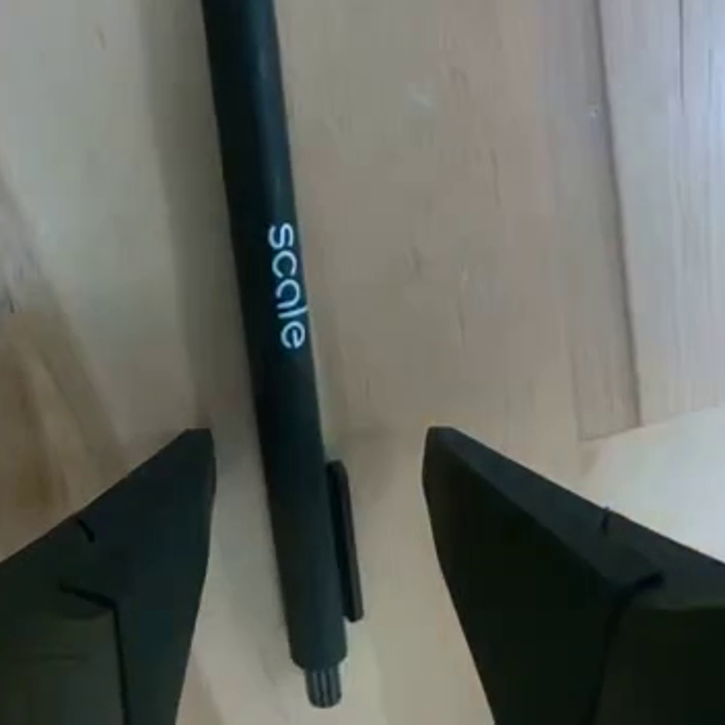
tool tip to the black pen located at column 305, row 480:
0.01m
